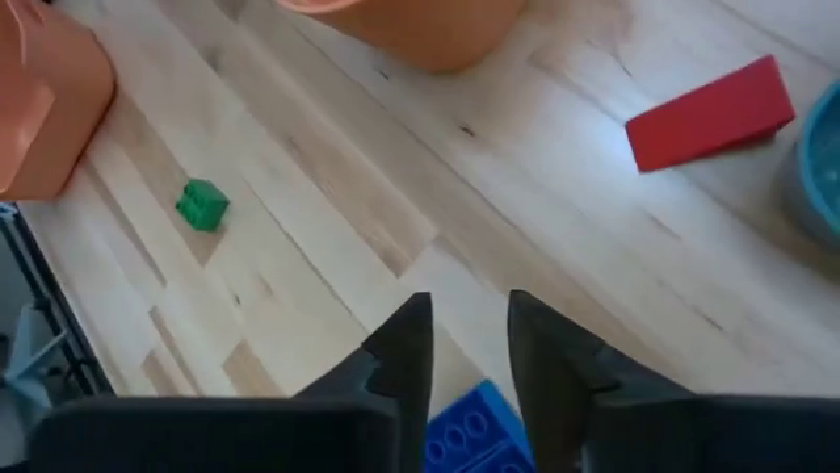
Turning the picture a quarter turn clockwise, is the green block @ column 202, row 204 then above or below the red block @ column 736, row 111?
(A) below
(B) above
(B) above
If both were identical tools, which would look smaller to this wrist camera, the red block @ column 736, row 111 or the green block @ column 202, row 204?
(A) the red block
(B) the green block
(B) the green block
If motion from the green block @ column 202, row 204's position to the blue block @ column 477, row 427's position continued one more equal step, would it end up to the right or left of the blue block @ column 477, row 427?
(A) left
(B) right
(B) right
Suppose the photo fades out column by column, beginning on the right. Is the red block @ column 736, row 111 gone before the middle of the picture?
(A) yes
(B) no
(A) yes
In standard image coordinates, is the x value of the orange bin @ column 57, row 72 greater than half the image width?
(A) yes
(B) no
(B) no
